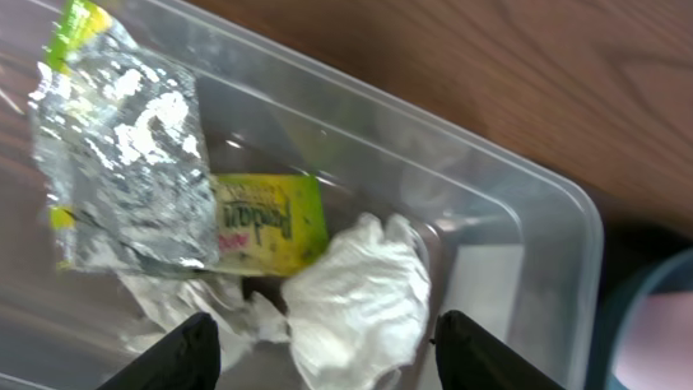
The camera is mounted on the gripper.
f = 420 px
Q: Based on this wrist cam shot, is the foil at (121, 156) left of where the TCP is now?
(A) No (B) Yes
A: (B) Yes
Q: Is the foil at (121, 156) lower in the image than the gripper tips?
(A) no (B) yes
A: (A) no
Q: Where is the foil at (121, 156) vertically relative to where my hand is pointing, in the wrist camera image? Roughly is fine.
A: Up by 15 millimetres
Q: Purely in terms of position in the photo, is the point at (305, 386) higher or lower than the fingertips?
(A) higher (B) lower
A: (B) lower
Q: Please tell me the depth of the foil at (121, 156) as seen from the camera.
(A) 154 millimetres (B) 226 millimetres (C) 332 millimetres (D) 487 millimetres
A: (A) 154 millimetres
